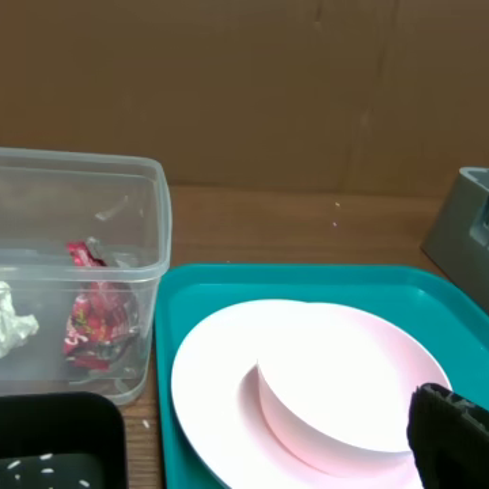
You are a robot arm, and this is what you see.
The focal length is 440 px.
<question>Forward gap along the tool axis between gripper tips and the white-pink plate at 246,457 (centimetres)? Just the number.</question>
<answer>10.5</answer>
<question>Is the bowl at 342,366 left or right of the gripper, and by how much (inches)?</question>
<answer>right by 4.1</answer>
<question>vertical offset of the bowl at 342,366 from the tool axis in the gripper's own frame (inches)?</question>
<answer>down by 5.7</answer>
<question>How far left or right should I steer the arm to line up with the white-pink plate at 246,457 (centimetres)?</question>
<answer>right by 2.7</answer>
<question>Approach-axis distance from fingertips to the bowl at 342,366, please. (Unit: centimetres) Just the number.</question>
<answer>17.7</answer>
